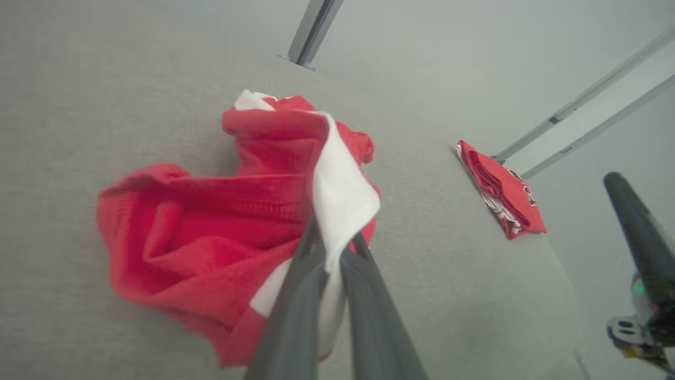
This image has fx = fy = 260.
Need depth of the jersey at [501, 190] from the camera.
43.4 cm
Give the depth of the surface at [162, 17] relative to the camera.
28.7 cm
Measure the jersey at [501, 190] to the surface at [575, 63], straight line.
78.3 cm
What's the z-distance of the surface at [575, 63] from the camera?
82.1 cm
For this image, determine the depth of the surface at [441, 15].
64.9 cm
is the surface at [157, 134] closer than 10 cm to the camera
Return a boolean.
false
